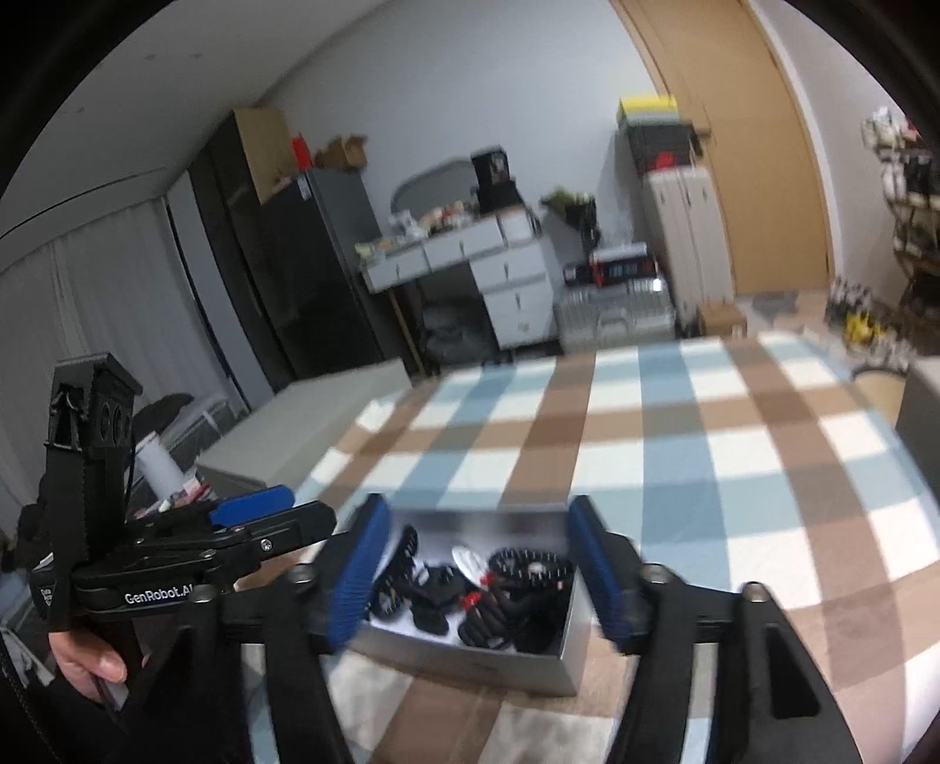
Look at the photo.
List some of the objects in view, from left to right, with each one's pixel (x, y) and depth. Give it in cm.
brown cardboard box: [266, 142]; 168.1 cm
brown cardboard box: [348, 152]; 172.4 cm
gray open box: [397, 642]; 16.0 cm
white cabinet: [500, 270]; 157.4 cm
white drawer desk: [516, 271]; 155.7 cm
white cabinet: [685, 221]; 114.1 cm
brown cardboard box: [715, 319]; 110.1 cm

